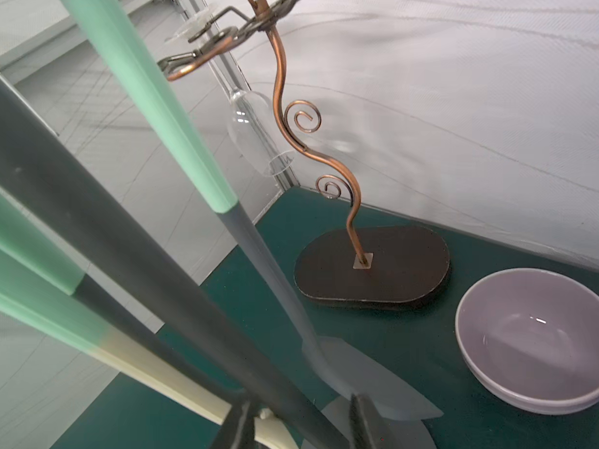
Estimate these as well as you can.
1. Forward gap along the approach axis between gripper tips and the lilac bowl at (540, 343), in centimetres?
about 16.9 centimetres
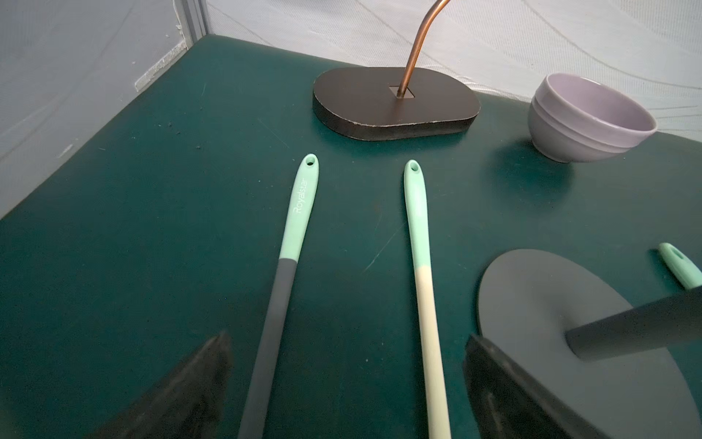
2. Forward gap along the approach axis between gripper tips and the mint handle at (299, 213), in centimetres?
about 10.5 centimetres
